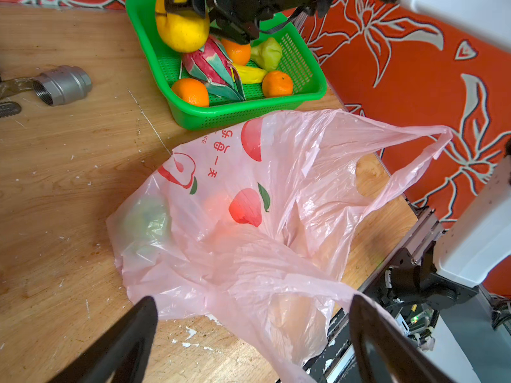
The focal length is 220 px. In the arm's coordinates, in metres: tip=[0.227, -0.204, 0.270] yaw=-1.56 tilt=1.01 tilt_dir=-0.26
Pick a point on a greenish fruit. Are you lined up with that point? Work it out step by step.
Greenish fruit: at (147, 219)
Where the gripper would land if lowered vertically: (178, 306)
Gap right in the picture ≈ -0.059 m
Gap up in the picture ≈ 0.085 m
Picture right, in the arm's axes = (cos(yaw), sin(yaw)) = (cos(-1.56), sin(-1.56)) = (0.011, -1.000)
Picture up, in the arm's axes = (-sin(yaw), cos(yaw)) = (1.000, 0.011)
Move = gap right × picture right + gap up × picture up = -0.059 × (0.011, -1.000) + 0.085 × (1.000, 0.011) = (0.084, 0.060) m
Goal = tip + move = (0.227, -0.204) + (0.084, 0.060) = (0.311, -0.144) m
Length of the move = √(0.084² + 0.060²) = 0.103 m
Lined up (within 0.02 m)? 0.103 ≥ 0.02, so no
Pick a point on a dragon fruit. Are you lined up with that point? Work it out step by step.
Dragon fruit: at (211, 66)
Where the gripper would land if lowered vertically: (178, 306)
Gap right in the picture ≈ -0.006 m (measured parallel to the ground, though from here the point appears right of the landing spot)
Gap up in the picture ≈ 0.380 m
Picture right, in the arm's axes = (cos(yaw), sin(yaw)) = (cos(-1.56), sin(-1.56)) = (0.011, -1.000)
Picture up, in the arm's axes = (-sin(yaw), cos(yaw)) = (1.000, 0.011)
Move = gap right × picture right + gap up × picture up = -0.006 × (0.011, -1.000) + 0.380 × (1.000, 0.011) = (0.380, 0.010) m
Goal = tip + move = (0.227, -0.204) + (0.380, 0.010) = (0.607, -0.194) m
Length of the move = √(0.380² + 0.010²) = 0.380 m
Lined up (within 0.02 m)? 0.380 ≥ 0.02, so no
